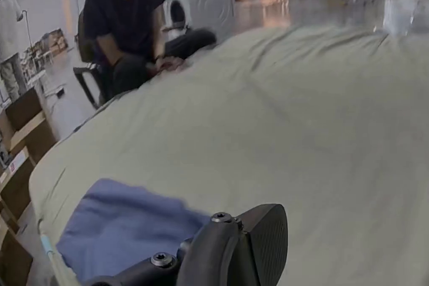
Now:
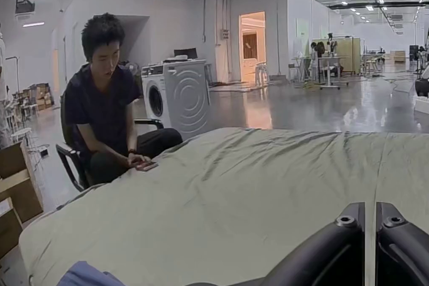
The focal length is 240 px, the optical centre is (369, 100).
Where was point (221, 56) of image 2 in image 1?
out of view
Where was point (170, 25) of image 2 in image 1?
out of view
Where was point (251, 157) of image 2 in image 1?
[300, 49]
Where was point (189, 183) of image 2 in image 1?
[235, 75]
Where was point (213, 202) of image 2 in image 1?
[269, 91]
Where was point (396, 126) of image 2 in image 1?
hidden
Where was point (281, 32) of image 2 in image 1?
out of view
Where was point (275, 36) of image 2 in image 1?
out of view
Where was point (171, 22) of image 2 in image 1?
out of view
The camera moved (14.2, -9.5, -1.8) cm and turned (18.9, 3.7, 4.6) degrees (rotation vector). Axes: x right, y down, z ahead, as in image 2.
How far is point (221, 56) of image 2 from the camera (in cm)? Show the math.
In image 1: out of view, so can't triangulate
Estimated depth ≈ 652.8 cm
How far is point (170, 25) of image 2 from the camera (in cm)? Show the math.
In image 1: out of view, so can't triangulate
Estimated depth ≈ 517.9 cm
